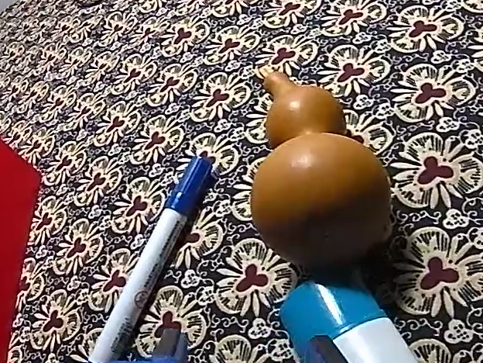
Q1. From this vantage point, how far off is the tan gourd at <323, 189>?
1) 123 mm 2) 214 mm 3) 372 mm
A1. 2)

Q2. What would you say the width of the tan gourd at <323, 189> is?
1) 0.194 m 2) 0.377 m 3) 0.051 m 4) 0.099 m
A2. 3)

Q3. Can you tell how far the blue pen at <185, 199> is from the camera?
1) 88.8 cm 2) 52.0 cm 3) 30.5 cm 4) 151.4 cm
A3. 3)

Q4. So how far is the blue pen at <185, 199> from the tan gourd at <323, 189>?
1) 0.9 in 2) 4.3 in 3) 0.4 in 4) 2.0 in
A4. 2)

